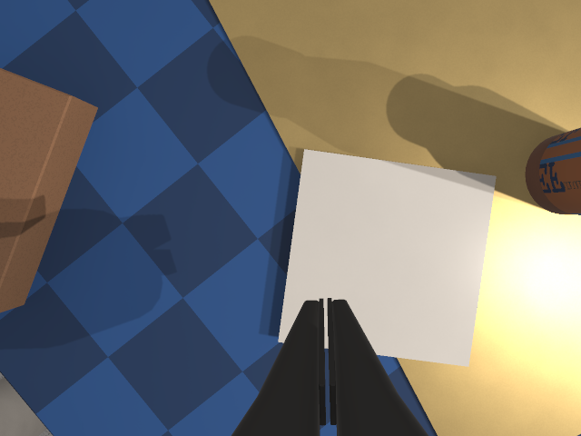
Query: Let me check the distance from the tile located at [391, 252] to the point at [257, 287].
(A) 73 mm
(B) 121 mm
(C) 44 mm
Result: (A) 73 mm
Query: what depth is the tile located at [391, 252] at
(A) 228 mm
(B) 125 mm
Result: (A) 228 mm
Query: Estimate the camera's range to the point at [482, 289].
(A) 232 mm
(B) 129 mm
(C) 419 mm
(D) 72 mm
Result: (A) 232 mm
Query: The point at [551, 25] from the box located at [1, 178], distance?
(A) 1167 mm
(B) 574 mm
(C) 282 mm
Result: (C) 282 mm
